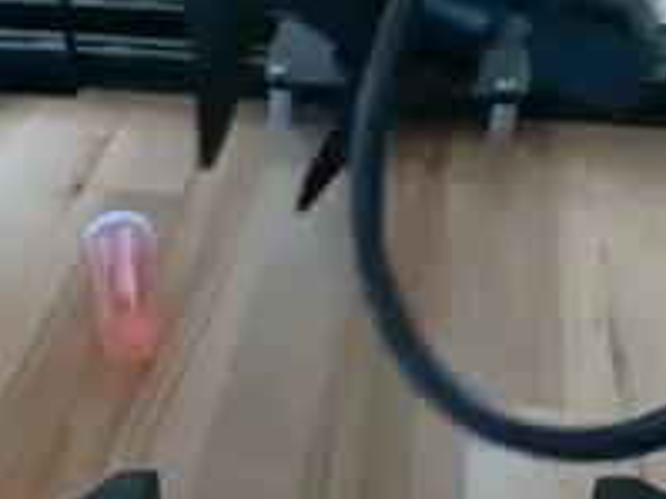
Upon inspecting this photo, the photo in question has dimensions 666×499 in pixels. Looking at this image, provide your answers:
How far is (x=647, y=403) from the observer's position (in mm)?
393

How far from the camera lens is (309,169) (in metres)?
0.518

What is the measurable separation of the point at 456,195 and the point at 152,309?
0.153 meters

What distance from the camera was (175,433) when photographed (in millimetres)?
378

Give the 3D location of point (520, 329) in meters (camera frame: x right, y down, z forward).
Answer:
(0.073, 0.032, 0.424)

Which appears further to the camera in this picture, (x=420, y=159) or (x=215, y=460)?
(x=420, y=159)

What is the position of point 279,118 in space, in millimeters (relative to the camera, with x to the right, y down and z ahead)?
(-27, -64, 550)

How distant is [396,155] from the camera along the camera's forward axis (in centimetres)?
52.8

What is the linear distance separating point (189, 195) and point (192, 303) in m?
0.080

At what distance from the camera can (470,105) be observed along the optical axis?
54.5cm

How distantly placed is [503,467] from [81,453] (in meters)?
0.145

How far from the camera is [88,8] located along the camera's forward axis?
2.008 feet

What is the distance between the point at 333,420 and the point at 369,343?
0.044m

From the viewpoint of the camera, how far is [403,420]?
0.384 meters

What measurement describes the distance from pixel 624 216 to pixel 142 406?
234mm

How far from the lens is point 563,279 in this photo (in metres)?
0.450

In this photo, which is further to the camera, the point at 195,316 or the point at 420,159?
the point at 420,159

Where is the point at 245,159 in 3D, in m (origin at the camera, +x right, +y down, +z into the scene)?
(-0.042, -0.043, 0.525)

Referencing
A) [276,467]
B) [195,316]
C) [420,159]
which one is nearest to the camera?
[276,467]

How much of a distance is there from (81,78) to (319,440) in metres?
0.285

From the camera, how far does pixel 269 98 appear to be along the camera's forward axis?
1.839 feet

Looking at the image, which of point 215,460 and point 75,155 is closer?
point 215,460

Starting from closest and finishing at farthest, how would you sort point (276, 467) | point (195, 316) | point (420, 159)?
point (276, 467) → point (195, 316) → point (420, 159)
